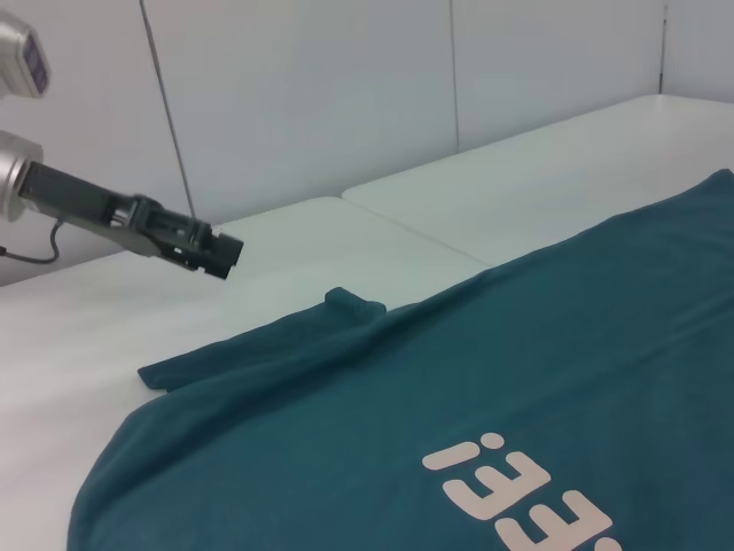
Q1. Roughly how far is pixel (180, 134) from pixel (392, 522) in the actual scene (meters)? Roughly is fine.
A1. 0.56 meters.

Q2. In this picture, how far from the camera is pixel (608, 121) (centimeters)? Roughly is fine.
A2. 105 centimeters.

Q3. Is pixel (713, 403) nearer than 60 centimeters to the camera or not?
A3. Yes.

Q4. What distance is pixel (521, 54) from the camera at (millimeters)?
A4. 1014 millimeters.

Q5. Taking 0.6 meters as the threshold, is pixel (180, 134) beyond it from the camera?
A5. Yes.

